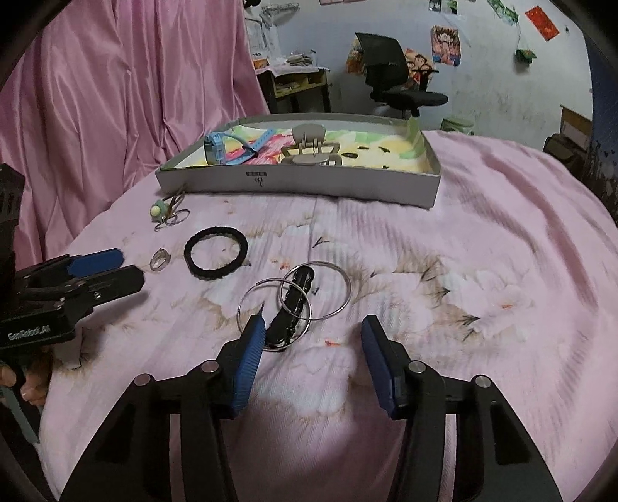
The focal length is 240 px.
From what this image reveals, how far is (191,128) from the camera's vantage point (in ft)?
2.355

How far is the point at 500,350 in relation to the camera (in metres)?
0.088

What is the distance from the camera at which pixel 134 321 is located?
0.128m

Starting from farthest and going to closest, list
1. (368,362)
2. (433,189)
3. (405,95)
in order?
(405,95) > (433,189) > (368,362)

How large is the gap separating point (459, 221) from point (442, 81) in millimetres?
2020

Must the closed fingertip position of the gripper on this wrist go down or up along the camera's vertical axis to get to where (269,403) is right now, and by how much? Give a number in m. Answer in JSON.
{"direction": "down", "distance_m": 0.024}

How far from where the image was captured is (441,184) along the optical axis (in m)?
0.240

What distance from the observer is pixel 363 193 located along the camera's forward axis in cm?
21.3

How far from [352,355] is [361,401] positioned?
2.4 centimetres

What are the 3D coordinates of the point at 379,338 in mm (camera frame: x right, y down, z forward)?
(28, 32, 91)

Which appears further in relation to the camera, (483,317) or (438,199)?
(438,199)

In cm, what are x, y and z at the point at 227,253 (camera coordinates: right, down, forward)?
(-6.6, -0.6, 18.0)

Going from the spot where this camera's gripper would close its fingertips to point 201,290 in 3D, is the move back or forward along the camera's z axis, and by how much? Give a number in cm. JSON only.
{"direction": "forward", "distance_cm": 2.6}

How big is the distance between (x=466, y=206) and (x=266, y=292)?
213 mm

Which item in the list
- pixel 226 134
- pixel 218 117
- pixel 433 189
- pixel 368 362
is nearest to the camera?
pixel 368 362

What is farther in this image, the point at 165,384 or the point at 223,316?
the point at 223,316

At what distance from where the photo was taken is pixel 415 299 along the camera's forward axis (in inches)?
4.95

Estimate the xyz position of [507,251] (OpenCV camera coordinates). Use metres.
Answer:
(0.163, -0.008, 0.147)

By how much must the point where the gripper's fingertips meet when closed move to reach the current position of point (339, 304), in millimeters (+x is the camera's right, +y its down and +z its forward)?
(15, -12, 2)

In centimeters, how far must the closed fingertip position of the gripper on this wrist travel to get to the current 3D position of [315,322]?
0.4

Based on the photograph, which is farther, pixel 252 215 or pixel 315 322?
pixel 252 215

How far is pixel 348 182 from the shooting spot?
0.208 metres

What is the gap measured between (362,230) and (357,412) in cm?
13.1

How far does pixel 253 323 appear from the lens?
0.347ft

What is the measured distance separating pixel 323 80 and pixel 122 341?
2022 millimetres

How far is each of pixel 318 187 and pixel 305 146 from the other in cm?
4.2

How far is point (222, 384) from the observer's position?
0.210ft
